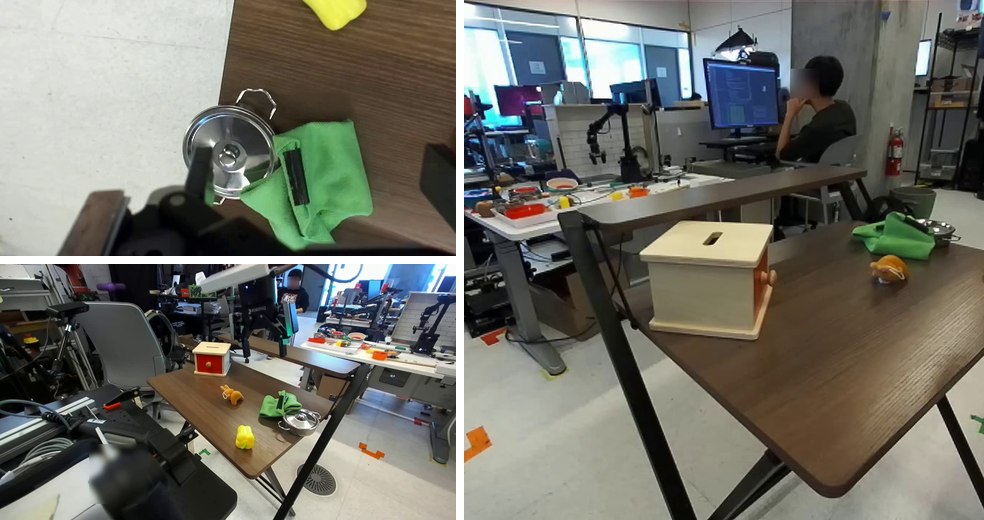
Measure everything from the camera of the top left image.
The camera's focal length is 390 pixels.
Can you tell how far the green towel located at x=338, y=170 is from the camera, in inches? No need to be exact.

14 inches.

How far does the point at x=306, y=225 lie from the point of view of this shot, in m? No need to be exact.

0.38 metres.

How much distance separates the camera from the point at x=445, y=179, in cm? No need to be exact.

14 centimetres.

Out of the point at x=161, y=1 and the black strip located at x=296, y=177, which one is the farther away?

The point at x=161, y=1.

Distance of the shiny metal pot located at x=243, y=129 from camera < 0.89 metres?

Yep.

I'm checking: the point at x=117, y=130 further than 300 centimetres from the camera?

Nope.

